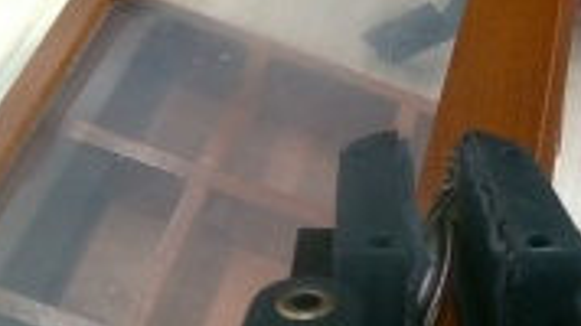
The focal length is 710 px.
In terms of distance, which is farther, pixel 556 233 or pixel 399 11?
pixel 399 11

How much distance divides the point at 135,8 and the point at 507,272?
248 mm

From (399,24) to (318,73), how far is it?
28 millimetres

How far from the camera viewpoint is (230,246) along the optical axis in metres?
0.195

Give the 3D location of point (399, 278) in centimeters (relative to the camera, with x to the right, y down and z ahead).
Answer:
(1.2, 1.3, 7.9)

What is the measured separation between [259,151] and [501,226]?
13.0 cm

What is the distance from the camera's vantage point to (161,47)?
10.56 inches

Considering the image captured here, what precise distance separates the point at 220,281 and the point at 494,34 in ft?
0.311

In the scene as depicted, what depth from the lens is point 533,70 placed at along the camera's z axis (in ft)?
0.478

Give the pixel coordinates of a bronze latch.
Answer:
[422,295]

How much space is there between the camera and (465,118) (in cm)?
15.1

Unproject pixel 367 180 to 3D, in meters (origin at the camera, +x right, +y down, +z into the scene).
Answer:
(0.011, 0.002, 0.095)

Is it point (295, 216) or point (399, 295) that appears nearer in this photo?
point (399, 295)

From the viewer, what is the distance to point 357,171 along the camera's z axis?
100 mm

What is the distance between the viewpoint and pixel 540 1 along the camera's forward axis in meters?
0.160

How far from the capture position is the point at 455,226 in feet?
0.334

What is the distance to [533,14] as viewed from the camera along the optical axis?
0.159 metres

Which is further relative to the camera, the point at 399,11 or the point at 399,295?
the point at 399,11
